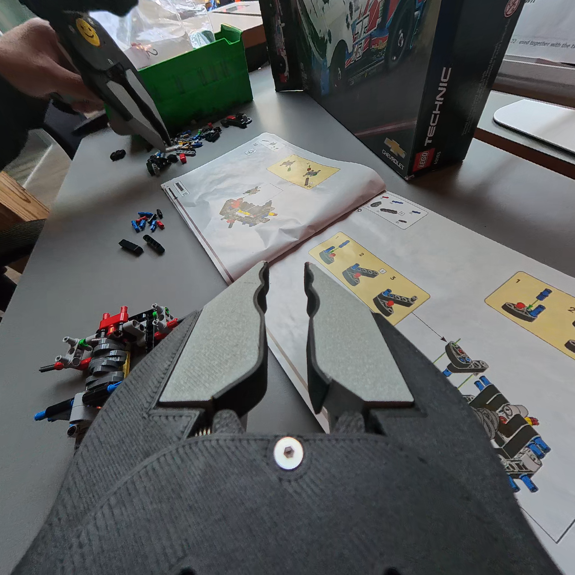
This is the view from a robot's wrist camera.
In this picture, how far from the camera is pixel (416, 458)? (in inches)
1.9 in.
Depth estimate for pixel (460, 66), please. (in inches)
7.5 in.
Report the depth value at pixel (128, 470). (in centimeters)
5.0 cm.
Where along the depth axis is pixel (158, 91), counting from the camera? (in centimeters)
45.4 cm.
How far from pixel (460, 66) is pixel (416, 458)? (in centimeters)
27.6 cm.
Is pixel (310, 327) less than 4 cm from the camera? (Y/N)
N.
